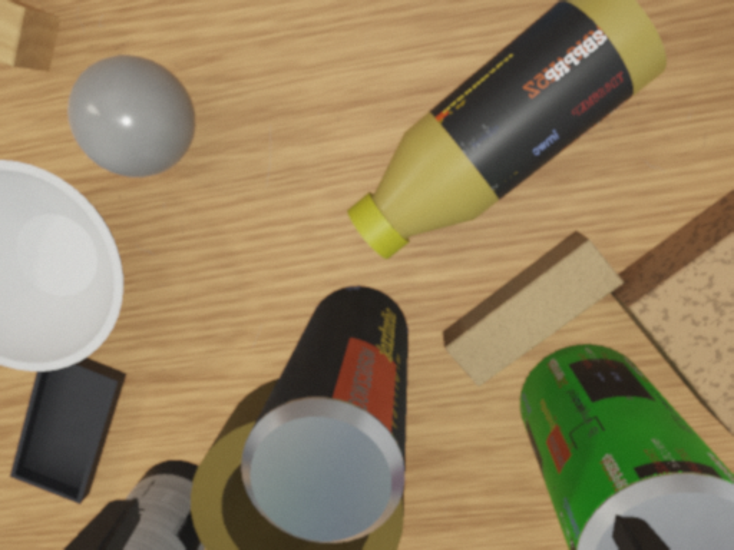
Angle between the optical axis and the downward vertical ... 16°
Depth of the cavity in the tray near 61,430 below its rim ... 0.8 centimeters
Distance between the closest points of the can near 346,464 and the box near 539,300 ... 1.8 centimeters
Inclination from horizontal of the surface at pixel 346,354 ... 90°
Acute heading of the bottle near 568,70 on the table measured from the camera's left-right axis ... 40°
